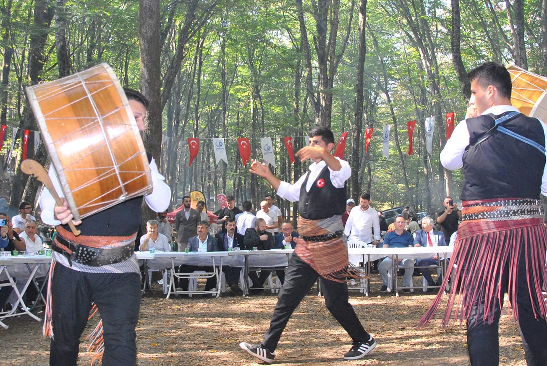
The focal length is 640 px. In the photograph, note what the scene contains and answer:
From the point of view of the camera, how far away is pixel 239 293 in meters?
11.2

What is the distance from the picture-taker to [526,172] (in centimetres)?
370

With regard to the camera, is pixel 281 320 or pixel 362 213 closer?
pixel 281 320

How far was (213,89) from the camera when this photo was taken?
37.3 m

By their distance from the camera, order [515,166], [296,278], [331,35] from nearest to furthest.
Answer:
[515,166] → [296,278] → [331,35]

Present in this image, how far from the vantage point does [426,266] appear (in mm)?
11192

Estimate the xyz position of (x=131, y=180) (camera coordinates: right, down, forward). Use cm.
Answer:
(-77, -2, 346)

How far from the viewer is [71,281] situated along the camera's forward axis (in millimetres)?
3563

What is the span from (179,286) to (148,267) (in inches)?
27.3

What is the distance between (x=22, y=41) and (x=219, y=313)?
1347 centimetres

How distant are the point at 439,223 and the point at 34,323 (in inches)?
281

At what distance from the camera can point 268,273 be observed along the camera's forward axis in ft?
38.3

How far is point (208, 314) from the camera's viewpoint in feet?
29.1

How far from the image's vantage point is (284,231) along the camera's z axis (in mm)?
11882

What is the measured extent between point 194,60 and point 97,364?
23.1 metres

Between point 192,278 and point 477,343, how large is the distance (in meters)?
7.66

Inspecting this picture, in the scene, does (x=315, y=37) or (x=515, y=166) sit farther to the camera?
(x=315, y=37)

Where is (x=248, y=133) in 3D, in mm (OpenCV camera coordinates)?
(-1404, -2783, 35585)

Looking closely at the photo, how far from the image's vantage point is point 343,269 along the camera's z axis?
5298mm

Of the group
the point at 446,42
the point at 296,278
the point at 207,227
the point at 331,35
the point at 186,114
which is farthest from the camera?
the point at 186,114

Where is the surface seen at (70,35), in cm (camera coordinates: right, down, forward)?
(-622, -454, 1950)

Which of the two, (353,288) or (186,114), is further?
(186,114)

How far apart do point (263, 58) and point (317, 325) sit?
23605 millimetres
